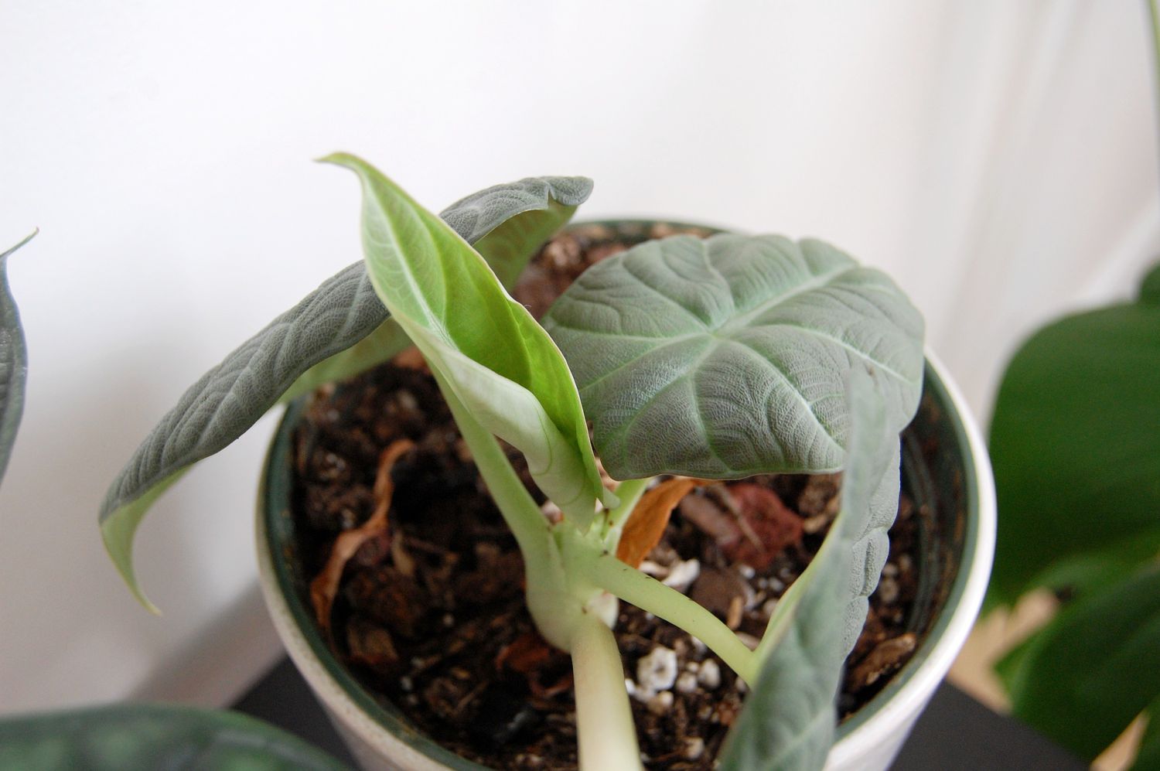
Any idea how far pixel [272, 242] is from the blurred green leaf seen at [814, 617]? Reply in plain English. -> 153 millimetres
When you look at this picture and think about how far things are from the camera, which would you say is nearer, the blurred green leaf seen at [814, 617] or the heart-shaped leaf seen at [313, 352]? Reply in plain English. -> Should be the blurred green leaf.
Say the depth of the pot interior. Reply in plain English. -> The depth is 247 millimetres.
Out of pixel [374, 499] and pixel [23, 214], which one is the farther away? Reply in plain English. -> Pixel [374, 499] sits farther back.
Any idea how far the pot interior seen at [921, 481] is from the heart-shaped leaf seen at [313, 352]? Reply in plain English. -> Roughly 132 millimetres in a straight line.
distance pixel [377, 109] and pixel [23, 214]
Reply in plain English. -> Looks like 76 millimetres.
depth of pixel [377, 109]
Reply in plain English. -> Its depth is about 253 millimetres.
